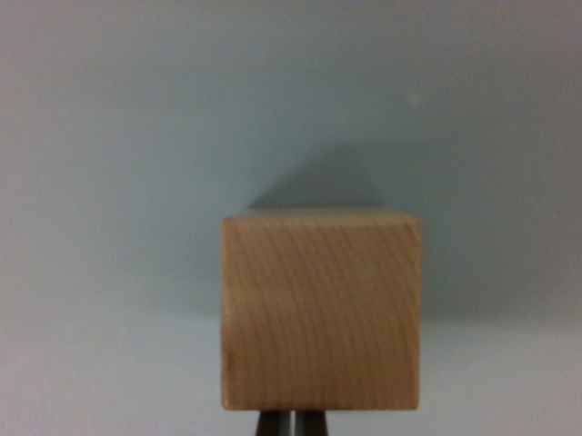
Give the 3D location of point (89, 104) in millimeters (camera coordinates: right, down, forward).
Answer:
(-59, -35, 162)

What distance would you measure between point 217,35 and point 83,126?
0.05m

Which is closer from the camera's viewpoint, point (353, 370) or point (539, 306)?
point (353, 370)

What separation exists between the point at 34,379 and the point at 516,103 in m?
0.16

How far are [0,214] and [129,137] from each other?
0.04 metres

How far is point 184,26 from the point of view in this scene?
0.524ft

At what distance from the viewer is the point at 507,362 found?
16.7 centimetres

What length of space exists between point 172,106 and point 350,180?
0.06 metres

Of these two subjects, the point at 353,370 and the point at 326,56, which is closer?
the point at 353,370

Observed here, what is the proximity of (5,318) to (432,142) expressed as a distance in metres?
0.14

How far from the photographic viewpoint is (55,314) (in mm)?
168

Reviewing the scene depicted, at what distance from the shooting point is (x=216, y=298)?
167mm

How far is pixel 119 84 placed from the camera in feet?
0.53

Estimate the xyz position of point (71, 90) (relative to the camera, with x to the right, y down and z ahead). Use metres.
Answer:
(-0.064, -0.039, 0.162)

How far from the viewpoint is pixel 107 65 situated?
16.1cm

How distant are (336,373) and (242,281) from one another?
0.090 feet

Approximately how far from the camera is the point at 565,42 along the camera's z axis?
0.16m

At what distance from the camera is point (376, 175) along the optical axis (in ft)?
0.53

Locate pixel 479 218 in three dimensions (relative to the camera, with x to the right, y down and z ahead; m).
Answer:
(0.054, -0.002, 0.164)

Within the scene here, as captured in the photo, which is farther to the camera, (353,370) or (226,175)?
(226,175)

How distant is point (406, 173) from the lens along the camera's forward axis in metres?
0.16
